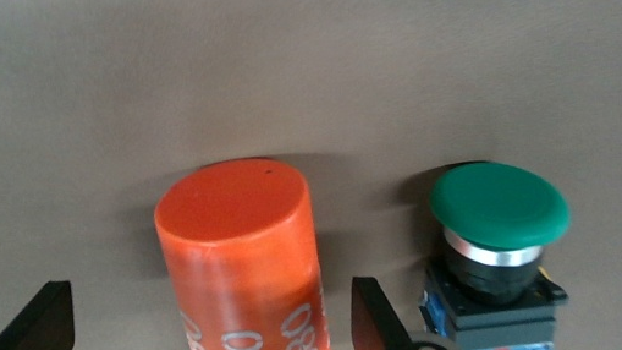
(1) Is the list [the green-capped button located at (497,206), the orange cylinder located at (234,222)] already sorted by image x from largest to smallest, with x growing rightward?
(A) yes
(B) no
Solution: A
(2) To give the green-capped button located at (497,206) more sideways clearance from the orange cylinder located at (234,222), which way should the green-capped button located at (497,206) be slid in the image, left or right?
(A) left
(B) right
Solution: B
